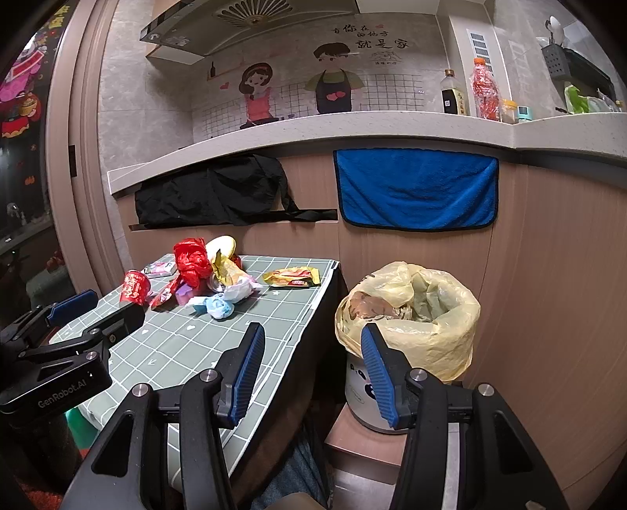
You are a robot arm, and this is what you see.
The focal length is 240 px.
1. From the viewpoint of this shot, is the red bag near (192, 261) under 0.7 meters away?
yep
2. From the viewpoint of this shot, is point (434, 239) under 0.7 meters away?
yep
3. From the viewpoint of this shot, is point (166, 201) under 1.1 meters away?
yep
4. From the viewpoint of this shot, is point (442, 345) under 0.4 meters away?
yep
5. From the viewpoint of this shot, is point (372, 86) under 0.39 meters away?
nope
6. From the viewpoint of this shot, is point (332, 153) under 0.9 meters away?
yep
